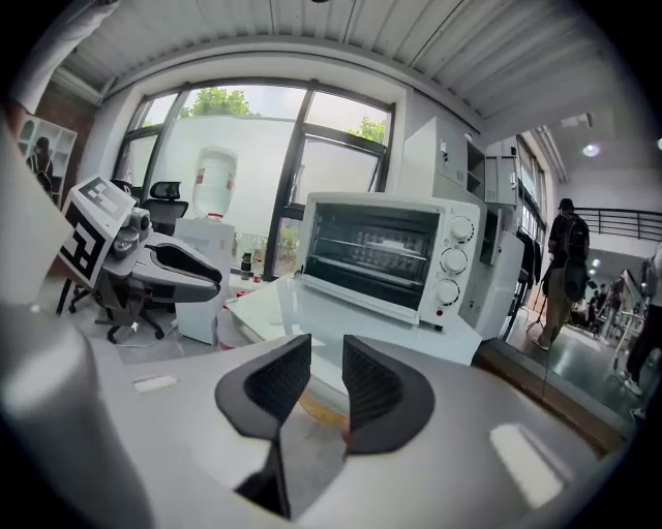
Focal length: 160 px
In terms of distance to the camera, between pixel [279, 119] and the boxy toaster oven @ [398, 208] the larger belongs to pixel [279, 119].
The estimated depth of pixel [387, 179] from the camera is 1.327 meters.
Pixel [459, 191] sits 0.777 meters from the camera.
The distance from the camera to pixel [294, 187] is 1.412 meters.
